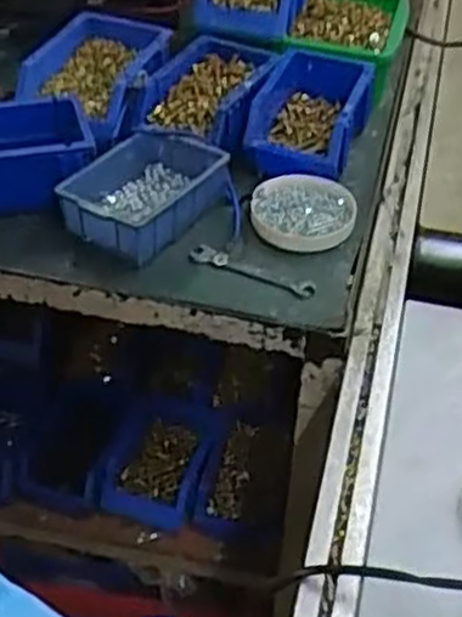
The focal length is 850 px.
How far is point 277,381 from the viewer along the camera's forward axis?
1.17 meters

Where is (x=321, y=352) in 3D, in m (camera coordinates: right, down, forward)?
(0.080, 0.039, 0.752)

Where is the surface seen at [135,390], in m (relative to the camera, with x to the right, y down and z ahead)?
(-0.134, 0.116, 1.221)

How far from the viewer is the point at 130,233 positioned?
0.80m

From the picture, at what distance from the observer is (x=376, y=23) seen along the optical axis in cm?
111.5

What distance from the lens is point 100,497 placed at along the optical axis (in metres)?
1.06

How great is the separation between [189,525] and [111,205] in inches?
16.26

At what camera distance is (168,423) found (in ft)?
3.69

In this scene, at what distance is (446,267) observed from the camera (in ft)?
2.94

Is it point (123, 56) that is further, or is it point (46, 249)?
point (123, 56)

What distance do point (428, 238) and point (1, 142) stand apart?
0.43 metres

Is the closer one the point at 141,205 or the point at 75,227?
the point at 75,227

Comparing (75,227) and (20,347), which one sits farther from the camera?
(20,347)

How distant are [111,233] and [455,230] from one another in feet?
1.16

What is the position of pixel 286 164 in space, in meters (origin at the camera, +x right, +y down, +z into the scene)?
(0.058, -0.151, 0.897)

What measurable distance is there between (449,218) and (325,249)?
0.16m

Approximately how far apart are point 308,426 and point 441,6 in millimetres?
832

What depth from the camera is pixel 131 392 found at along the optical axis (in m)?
1.22

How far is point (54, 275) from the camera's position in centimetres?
78.7

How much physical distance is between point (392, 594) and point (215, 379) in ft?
2.15

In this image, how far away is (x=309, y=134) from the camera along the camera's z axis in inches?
37.52

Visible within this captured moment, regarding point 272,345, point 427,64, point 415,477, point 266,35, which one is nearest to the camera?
point 415,477

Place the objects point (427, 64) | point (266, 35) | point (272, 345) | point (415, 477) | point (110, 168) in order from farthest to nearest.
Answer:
1. point (427, 64)
2. point (266, 35)
3. point (110, 168)
4. point (272, 345)
5. point (415, 477)
